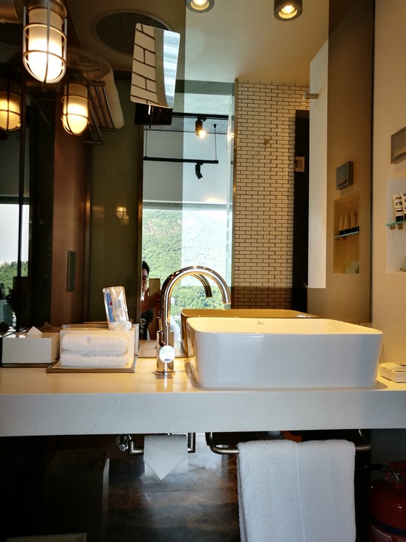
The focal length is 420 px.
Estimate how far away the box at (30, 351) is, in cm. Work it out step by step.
Edges: (1, 349), (59, 349)
Real size ~ 17.2 cm
Size in pixels = 59 - 1 = 58 px
Depth = focal length * real size / size in pixels = 420 * 17.2 / 58 = 124.6 cm
